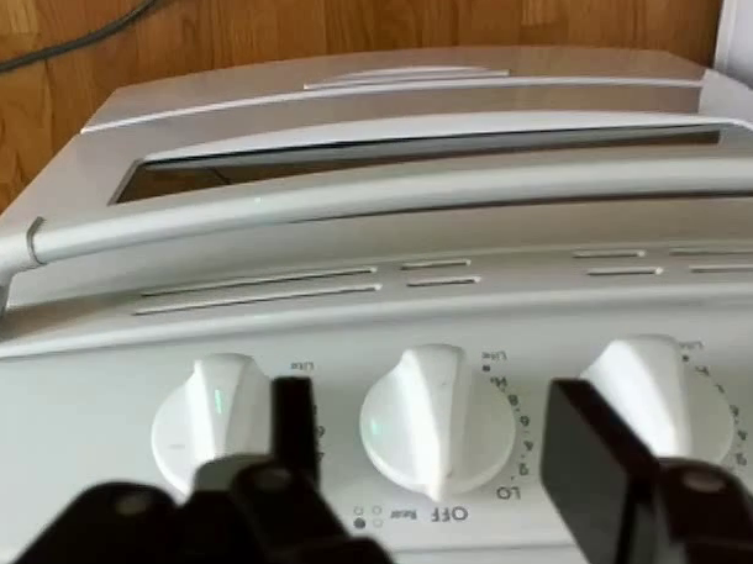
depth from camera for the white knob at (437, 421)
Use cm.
Around 28.7 cm.
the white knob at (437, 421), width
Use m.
Around 0.047 m.
